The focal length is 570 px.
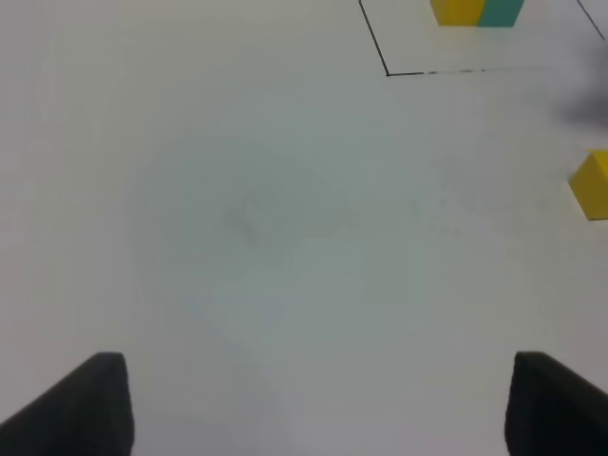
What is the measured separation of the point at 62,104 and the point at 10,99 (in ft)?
0.127

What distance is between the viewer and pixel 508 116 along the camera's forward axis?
19.55 inches

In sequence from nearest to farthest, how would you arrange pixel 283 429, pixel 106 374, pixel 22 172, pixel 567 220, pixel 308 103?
pixel 106 374
pixel 283 429
pixel 22 172
pixel 567 220
pixel 308 103

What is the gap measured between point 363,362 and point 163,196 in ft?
0.600

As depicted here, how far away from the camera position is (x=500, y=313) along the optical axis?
15.39 inches

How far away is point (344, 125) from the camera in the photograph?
471 mm

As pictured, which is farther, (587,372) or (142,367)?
(587,372)

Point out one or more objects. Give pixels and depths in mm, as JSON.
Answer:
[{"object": "yellow cube", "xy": [593, 183], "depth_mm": 431}, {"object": "template", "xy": [389, 70], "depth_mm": 514}]

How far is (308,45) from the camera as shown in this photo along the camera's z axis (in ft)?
1.714

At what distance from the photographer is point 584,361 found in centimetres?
37.7

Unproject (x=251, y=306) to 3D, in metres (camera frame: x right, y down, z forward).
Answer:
(-0.038, 0.048, 0.374)

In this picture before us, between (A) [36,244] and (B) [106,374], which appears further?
(A) [36,244]

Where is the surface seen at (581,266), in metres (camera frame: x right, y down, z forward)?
(0.196, 0.025, 0.419)

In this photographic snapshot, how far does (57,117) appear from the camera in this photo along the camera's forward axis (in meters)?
0.444

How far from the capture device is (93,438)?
0.336 feet

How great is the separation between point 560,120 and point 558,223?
11.4cm

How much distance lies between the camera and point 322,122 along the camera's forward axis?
0.472m

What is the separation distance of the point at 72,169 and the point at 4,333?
0.129 meters
